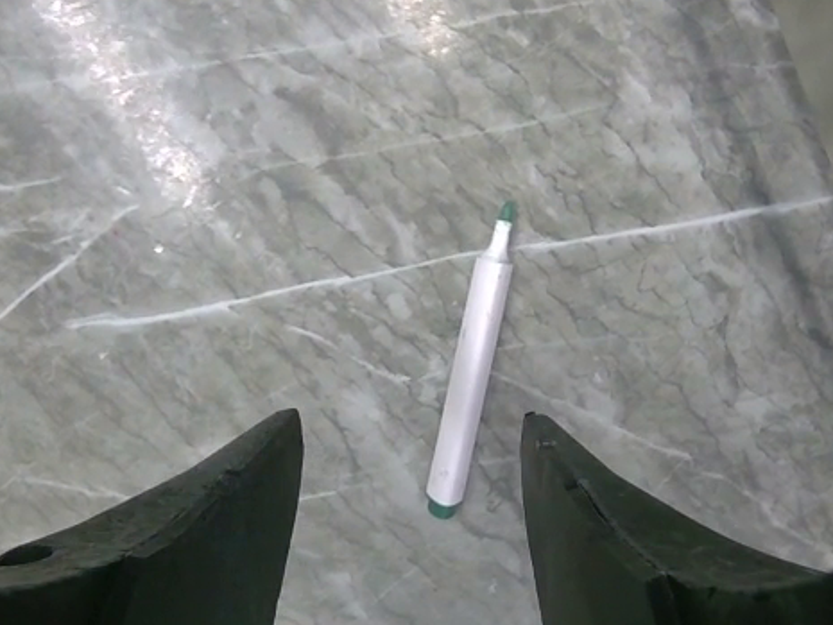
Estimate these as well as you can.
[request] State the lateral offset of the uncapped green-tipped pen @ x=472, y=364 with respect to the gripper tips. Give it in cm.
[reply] right 1.8 cm
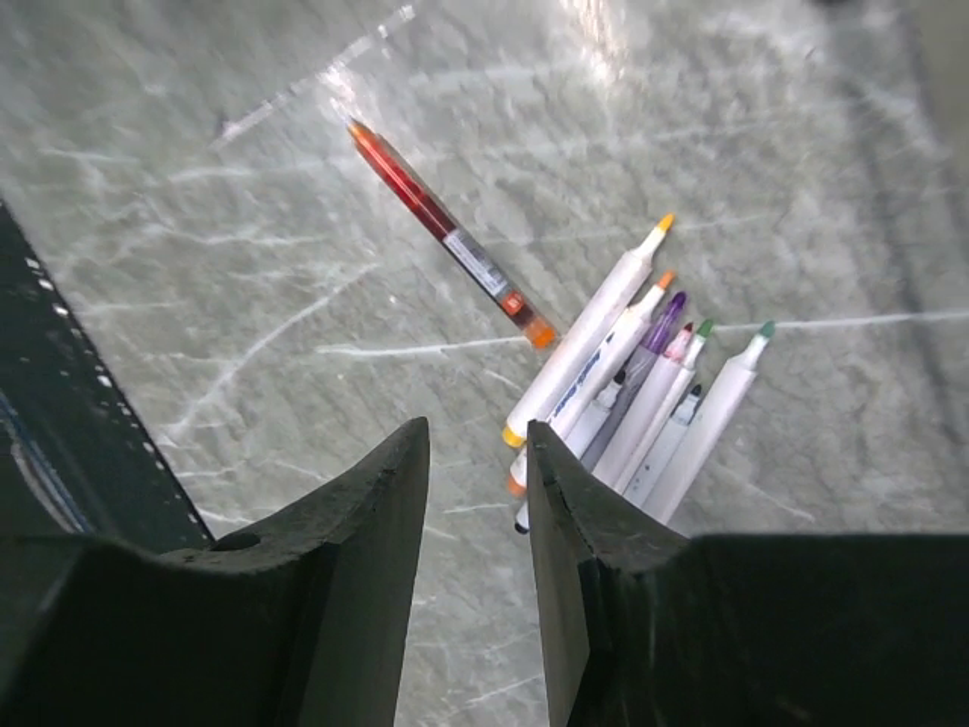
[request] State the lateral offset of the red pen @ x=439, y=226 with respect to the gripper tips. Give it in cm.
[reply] left 1.8 cm
